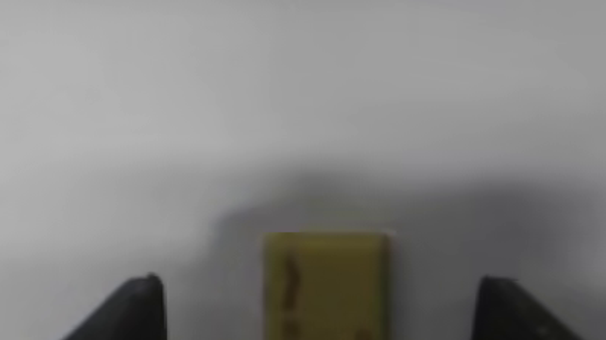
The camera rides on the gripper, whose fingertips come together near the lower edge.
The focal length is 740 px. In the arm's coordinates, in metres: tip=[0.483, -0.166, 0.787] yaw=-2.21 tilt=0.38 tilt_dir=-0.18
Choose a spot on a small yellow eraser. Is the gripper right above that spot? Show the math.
Small yellow eraser: pixel (327, 325)
Where the gripper would land: (323, 310)
Gap right in the picture: about 0.000 m
Gap up in the picture: about -0.002 m
Picture right, in the arm's axes = (cos(yaw), sin(yaw)) = (cos(-2.21), sin(-2.21)) = (-0.597, -0.803)
Picture up, in the arm's axes = (-sin(yaw), cos(yaw)) = (0.803, -0.597)
Move = gap right * picture right + gap up * picture up = 0.000 * (-0.597, -0.803) + (-0.002) * (0.803, -0.597) = (-0.002, 0.001) m
Goal = tip + move = (0.483, -0.166) + (-0.002, 0.001) = (0.481, -0.165) m
Distance to move = sqrt((-0.002)^2 + 0.001^2) = 0.002 m
Lined up (within 0.02 m)? 0.002 < 0.02, so yes
